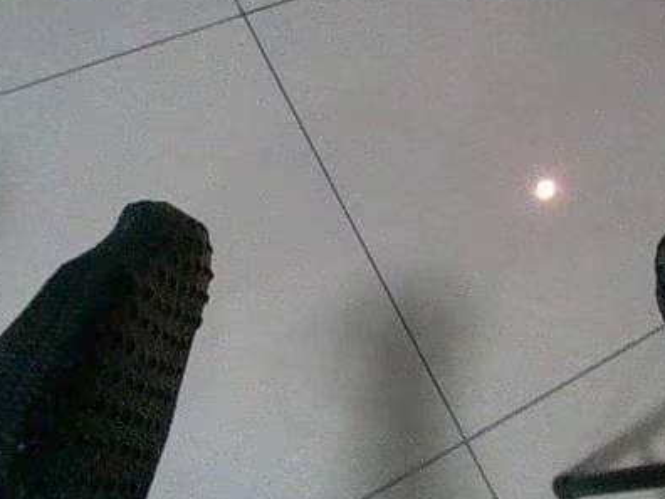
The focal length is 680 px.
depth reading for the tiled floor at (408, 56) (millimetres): 798
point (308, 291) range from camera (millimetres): 710
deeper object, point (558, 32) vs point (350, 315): point (558, 32)
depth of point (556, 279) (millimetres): 725
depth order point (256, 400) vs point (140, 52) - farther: point (140, 52)
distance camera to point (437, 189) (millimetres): 750
